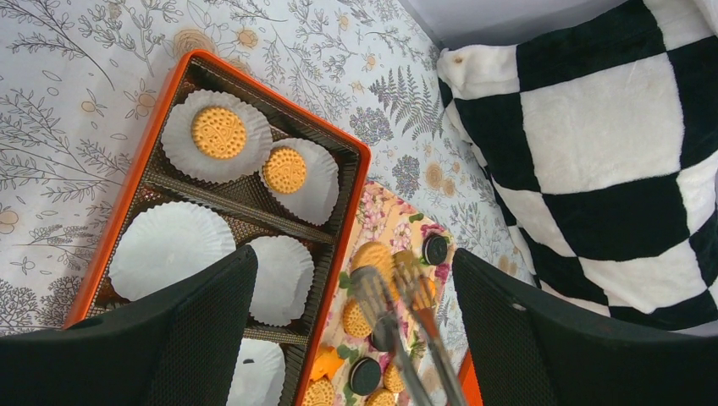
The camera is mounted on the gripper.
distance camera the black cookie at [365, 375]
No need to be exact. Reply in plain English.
The camera sees the black cookie at [365, 375] at a depth of 18 in.

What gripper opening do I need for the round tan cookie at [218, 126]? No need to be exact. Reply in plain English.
The round tan cookie at [218, 126] measures 2 in across.

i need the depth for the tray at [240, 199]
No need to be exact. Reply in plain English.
Looking through the camera, the tray at [240, 199] is about 14 in away.

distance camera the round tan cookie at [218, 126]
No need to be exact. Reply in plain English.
From the lens, the round tan cookie at [218, 126] is about 13 in away.

